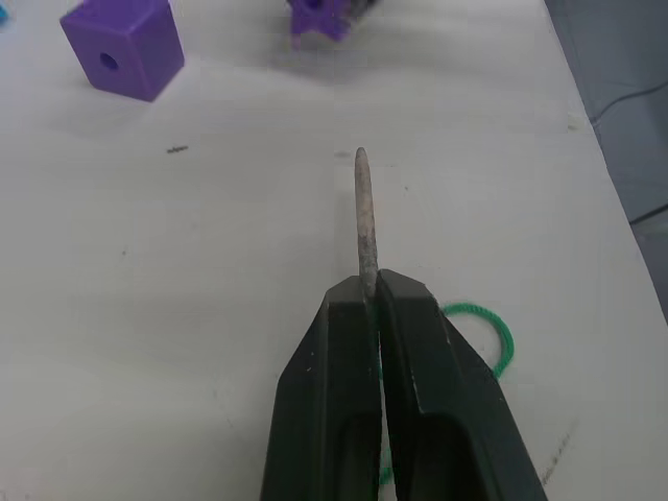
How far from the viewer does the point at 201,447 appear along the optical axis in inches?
3.95

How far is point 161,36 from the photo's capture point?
162mm

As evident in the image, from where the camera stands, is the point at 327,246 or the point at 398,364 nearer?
the point at 398,364

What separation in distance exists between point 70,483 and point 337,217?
102mm

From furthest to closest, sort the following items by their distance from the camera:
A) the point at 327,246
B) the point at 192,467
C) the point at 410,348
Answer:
1. the point at 327,246
2. the point at 192,467
3. the point at 410,348

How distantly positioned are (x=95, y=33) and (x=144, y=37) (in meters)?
0.017

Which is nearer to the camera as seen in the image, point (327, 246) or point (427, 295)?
point (427, 295)

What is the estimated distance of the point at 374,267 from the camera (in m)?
0.099

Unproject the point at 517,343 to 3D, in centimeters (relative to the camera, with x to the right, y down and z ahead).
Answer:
(5.4, 2.8, 12.0)

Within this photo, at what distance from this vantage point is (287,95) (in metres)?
0.179

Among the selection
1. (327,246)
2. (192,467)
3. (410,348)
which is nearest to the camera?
(410,348)

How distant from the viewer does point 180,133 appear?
0.166 metres

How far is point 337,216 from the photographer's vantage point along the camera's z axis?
0.140m

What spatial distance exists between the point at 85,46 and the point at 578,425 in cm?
21.0

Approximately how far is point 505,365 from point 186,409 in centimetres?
8.7

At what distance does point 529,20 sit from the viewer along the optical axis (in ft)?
0.728

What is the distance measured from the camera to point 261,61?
0.630 feet

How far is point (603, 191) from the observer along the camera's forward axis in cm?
15.6

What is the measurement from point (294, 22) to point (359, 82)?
37 mm

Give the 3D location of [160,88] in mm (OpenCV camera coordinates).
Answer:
(-74, -69, 174)

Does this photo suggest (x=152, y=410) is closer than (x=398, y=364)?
No

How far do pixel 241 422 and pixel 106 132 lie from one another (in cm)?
12.9

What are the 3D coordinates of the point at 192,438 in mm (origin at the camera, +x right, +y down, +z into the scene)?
(-35, 47, 101)
